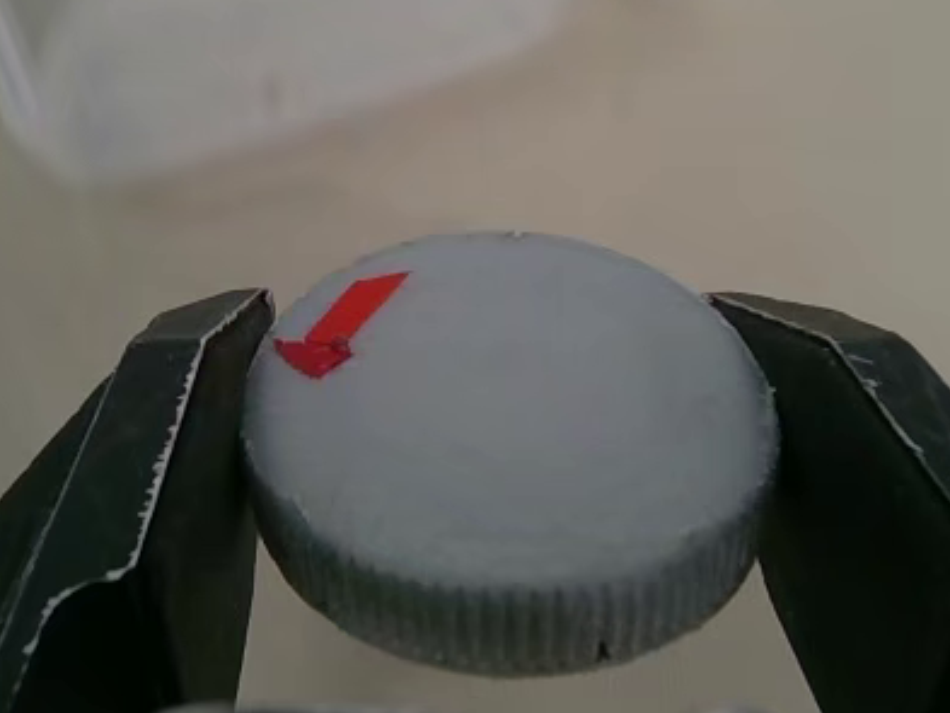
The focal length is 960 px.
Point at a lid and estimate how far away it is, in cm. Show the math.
Position in the image: (506, 433)
Edge pixels: (245, 454), (777, 454)
Span in the image = 777 − 245 = 532 px
Physical span ≈ 4.4 cm
Depth = focal length × physical span / span in the image = 960 × 4.4 / 532 = 7.9 cm
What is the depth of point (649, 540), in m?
0.070
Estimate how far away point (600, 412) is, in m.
0.080
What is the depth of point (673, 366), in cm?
8.4
